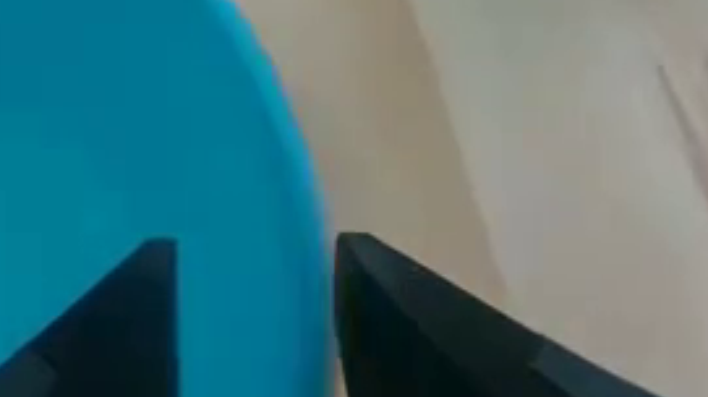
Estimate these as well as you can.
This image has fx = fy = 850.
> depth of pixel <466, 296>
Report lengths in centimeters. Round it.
Approximately 9 cm
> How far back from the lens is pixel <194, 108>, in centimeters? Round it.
Approximately 13 cm
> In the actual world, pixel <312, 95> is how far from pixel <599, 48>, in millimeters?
Approximately 61 mm
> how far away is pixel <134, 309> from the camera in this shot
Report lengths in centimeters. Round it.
Approximately 8 cm
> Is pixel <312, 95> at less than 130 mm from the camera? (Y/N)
N
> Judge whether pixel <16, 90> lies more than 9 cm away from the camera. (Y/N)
Y
